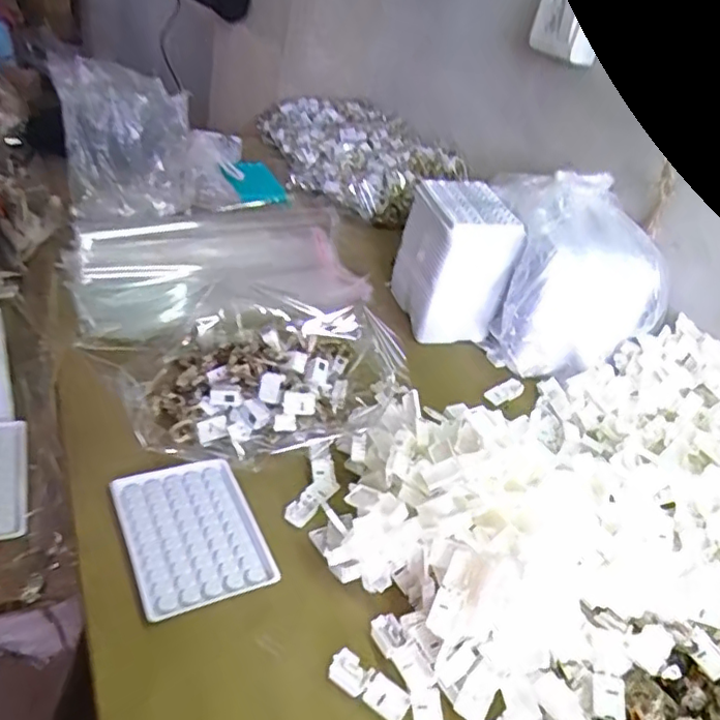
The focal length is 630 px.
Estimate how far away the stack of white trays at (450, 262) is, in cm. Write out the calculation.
Endpoints: (454, 180), (454, 343)
True size ~ 20.0 cm
Size in pixels = 343 - 180 = 163 px
Depth = focal length * true size / size in pixels = 630 * 20.0 / 163 = 77.3 cm
